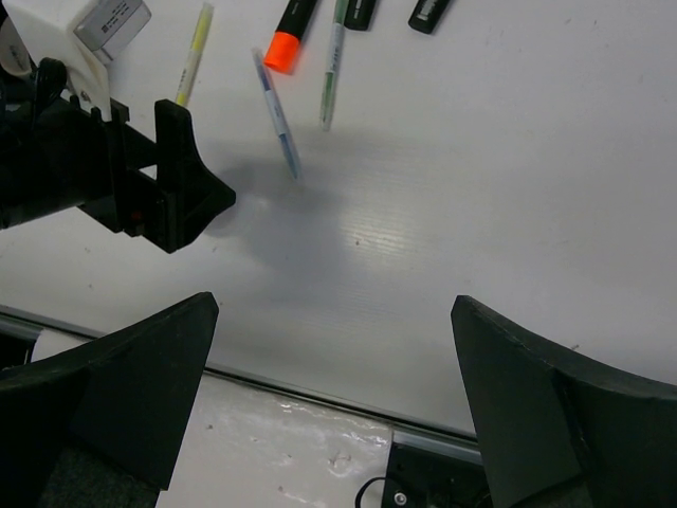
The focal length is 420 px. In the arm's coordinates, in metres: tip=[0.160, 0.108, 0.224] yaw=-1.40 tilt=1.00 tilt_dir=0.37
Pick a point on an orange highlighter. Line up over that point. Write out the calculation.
Orange highlighter: at (286, 44)
Going straight down, the gripper lands at: (419, 297)
Gap right in the picture ≈ -0.118 m
Gap up in the picture ≈ 0.238 m
Picture right, in the arm's axes = (cos(yaw), sin(yaw)) = (cos(-1.40), sin(-1.40)) = (0.170, -0.985)
Picture up, in the arm's axes = (-sin(yaw), cos(yaw)) = (0.985, 0.170)
Move = gap right × picture right + gap up × picture up = -0.118 × (0.170, -0.985) + 0.238 × (0.985, 0.170) = (0.214, 0.157) m
Target = tip + move = (0.160, 0.108) + (0.214, 0.157) = (0.374, 0.265) m
Distance to move = √(0.214² + 0.157²) = 0.265 m
Lined up before moving (within 0.02 m)? 0.265 ≥ 0.02, so no
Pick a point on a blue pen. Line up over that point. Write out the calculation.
Blue pen: at (282, 131)
Going straight down, the gripper lands at: (419, 297)
Gap right in the picture ≈ -0.124 m
Gap up in the picture ≈ 0.156 m
Picture right, in the arm's axes = (cos(yaw), sin(yaw)) = (cos(-1.40), sin(-1.40)) = (0.170, -0.985)
Picture up, in the arm's axes = (-sin(yaw), cos(yaw)) = (0.985, 0.170)
Move = gap right × picture right + gap up × picture up = -0.124 × (0.170, -0.985) + 0.156 × (0.985, 0.170) = (0.133, 0.149) m
Target = tip + move = (0.160, 0.108) + (0.133, 0.149) = (0.293, 0.257) m
Distance to move = √(0.133² + 0.149²) = 0.200 m
Lined up before moving (within 0.02 m)? 0.200 ≥ 0.02, so no
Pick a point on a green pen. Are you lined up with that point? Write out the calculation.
Green pen: at (334, 34)
Going straight down, the gripper lands at: (419, 297)
Gap right in the picture ≈ -0.073 m
Gap up in the picture ≈ 0.246 m
Picture right, in the arm's axes = (cos(yaw), sin(yaw)) = (cos(-1.40), sin(-1.40)) = (0.170, -0.985)
Picture up, in the arm's axes = (-sin(yaw), cos(yaw)) = (0.985, 0.170)
Move = gap right × picture right + gap up × picture up = -0.073 × (0.170, -0.985) + 0.246 × (0.985, 0.170) = (0.230, 0.114) m
Target = tip + move = (0.160, 0.108) + (0.230, 0.114) = (0.390, 0.222) m
Distance to move = √(0.230² + 0.114²) = 0.257 m
Lined up (within 0.02 m)? 0.257 ≥ 0.02, so no
